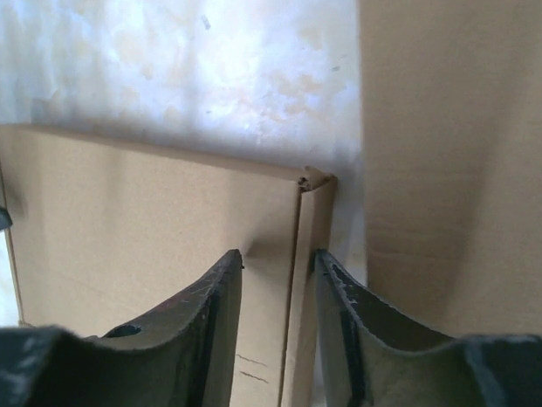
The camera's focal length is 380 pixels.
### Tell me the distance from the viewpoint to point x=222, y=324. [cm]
Depth: 10.0 centimeters.

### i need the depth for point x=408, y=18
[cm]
Maybe 10.3 centimeters.

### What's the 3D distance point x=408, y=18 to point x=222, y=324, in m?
I'd say 0.098 meters.

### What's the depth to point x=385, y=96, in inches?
Estimated at 4.4 inches.

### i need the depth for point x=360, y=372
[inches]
About 2.5 inches from the camera.

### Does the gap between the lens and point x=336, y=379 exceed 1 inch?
Yes.

